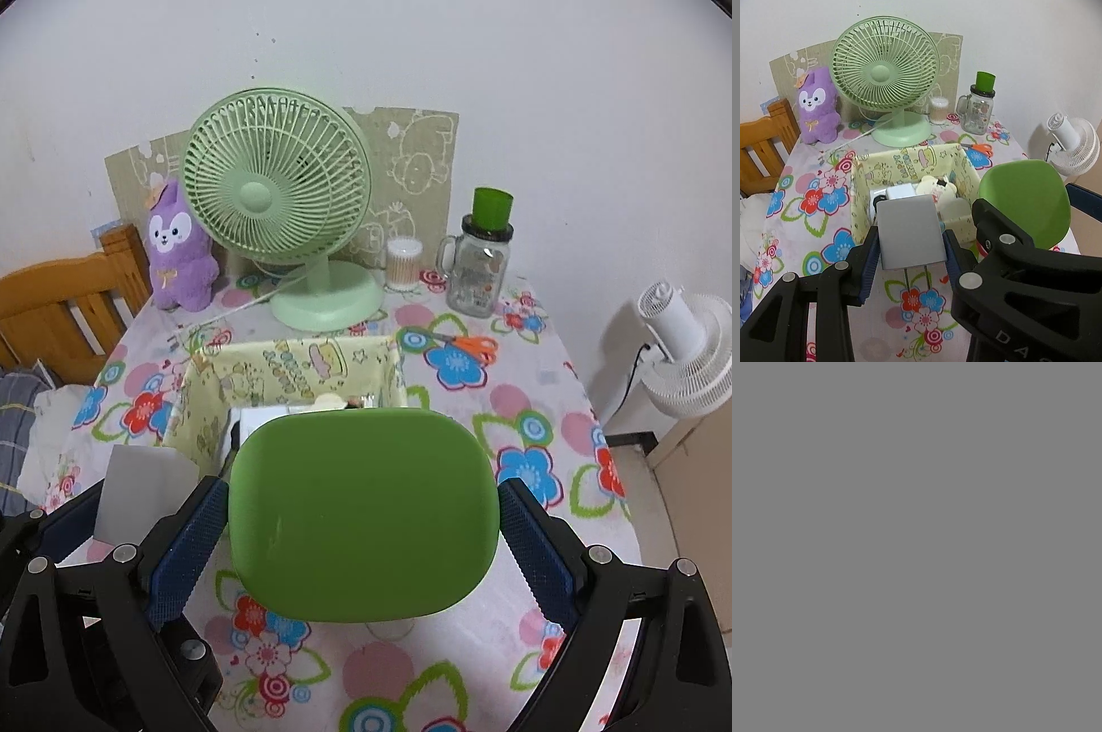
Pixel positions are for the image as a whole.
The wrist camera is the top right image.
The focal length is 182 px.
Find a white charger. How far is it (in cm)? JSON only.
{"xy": [898, 191], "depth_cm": 28.9}
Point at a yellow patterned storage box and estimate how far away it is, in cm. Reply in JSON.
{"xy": [860, 211], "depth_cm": 25.1}
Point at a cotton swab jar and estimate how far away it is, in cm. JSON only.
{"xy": [939, 110], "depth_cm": 49.8}
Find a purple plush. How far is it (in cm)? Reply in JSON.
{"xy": [817, 105], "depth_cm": 41.2}
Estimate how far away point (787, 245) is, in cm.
28.7
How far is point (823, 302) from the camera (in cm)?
4.9
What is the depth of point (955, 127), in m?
0.530
